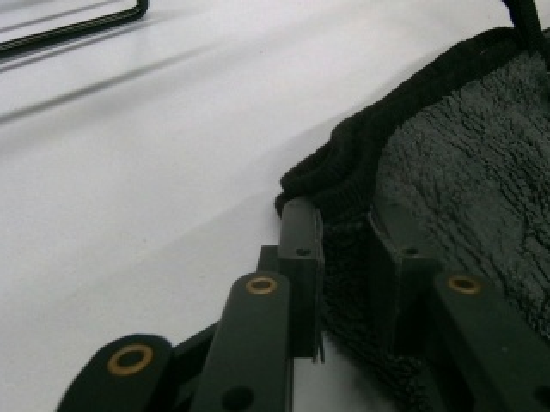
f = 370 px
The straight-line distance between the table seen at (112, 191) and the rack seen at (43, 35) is 75 millimetres.
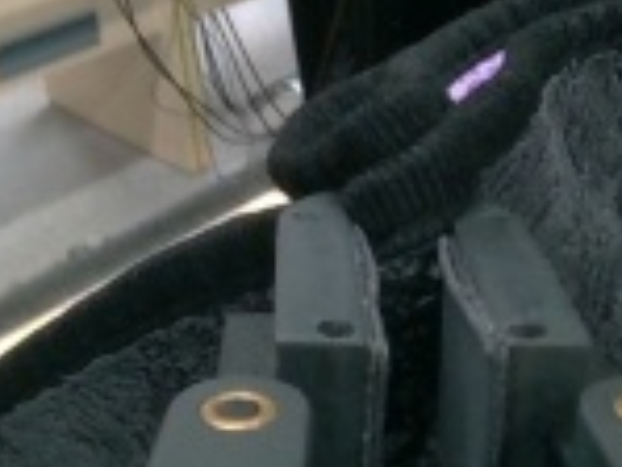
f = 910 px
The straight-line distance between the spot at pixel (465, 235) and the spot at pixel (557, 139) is 43 millimetres.
